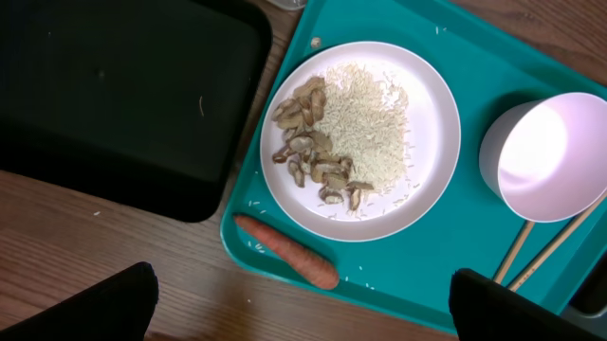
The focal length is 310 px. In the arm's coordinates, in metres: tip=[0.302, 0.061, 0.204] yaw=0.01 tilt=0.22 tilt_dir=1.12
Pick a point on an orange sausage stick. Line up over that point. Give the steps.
Orange sausage stick: pixel (284, 251)
Spot straight below the gripper: (281, 152)
Error right in the picture ~ 0.001 m
Error up in the picture ~ -0.097 m
Picture right, in the arm's axes = (cos(yaw), sin(yaw)) = (cos(0.01), sin(0.01)) = (1.000, 0.010)
Picture up, in the arm's axes = (-sin(yaw), cos(yaw)) = (-0.010, 1.000)
Move = error right * picture right + error up * picture up = 0.001 * (1.000, 0.010) + (-0.097) * (-0.010, 1.000) = (0.002, -0.097) m
New position = tip + move = (0.302, 0.061) + (0.002, -0.097) = (0.304, -0.036) m
Length of the move = sqrt(0.002**2 + (-0.097)**2) = 0.097 m
Lined up to begin with (within 0.02 m)? 0.097 >= 0.02, so no
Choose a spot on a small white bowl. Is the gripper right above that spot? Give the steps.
Small white bowl: pixel (545, 155)
Spot straight below the gripper: (281, 152)
Error right in the picture ~ 0.275 m
Error up in the picture ~ -0.006 m
Picture right, in the arm's axes = (cos(yaw), sin(yaw)) = (cos(0.01), sin(0.01)) = (1.000, 0.010)
Picture up, in the arm's axes = (-sin(yaw), cos(yaw)) = (-0.010, 1.000)
Move = error right * picture right + error up * picture up = 0.275 * (1.000, 0.010) + (-0.006) * (-0.010, 1.000) = (0.275, -0.003) m
New position = tip + move = (0.302, 0.061) + (0.275, -0.003) = (0.577, 0.058) m
Length of the move = sqrt(0.275**2 + (-0.003)**2) = 0.275 m
Lined up (within 0.02 m)? 0.275 >= 0.02, so no
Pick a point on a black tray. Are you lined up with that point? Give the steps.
Black tray: pixel (115, 95)
Spot straight below the gripper: (281, 152)
Error right in the picture ~ -0.145 m
Error up in the picture ~ 0.051 m
Picture right, in the arm's axes = (cos(yaw), sin(yaw)) = (cos(0.01), sin(0.01)) = (1.000, 0.010)
Picture up, in the arm's axes = (-sin(yaw), cos(yaw)) = (-0.010, 1.000)
Move = error right * picture right + error up * picture up = -0.145 * (1.000, 0.010) + 0.051 * (-0.010, 1.000) = (-0.146, 0.050) m
New position = tip + move = (0.302, 0.061) + (-0.146, 0.050) = (0.156, 0.111) m
Length of the move = sqrt((-0.146)**2 + 0.050**2) = 0.154 m
Lined up (within 0.02 m)? 0.154 >= 0.02, so no
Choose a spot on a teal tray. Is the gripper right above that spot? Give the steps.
Teal tray: pixel (455, 247)
Spot straight below the gripper: (281, 152)
Error right in the picture ~ 0.195 m
Error up in the picture ~ -0.112 m
Picture right, in the arm's axes = (cos(yaw), sin(yaw)) = (cos(0.01), sin(0.01)) = (1.000, 0.010)
Picture up, in the arm's axes = (-sin(yaw), cos(yaw)) = (-0.010, 1.000)
Move = error right * picture right + error up * picture up = 0.195 * (1.000, 0.010) + (-0.112) * (-0.010, 1.000) = (0.196, -0.110) m
New position = tip + move = (0.302, 0.061) + (0.196, -0.110) = (0.498, -0.049) m
Length of the move = sqrt(0.196**2 + (-0.110)**2) = 0.225 m
Lined up (within 0.02 m)? 0.225 >= 0.02, so no
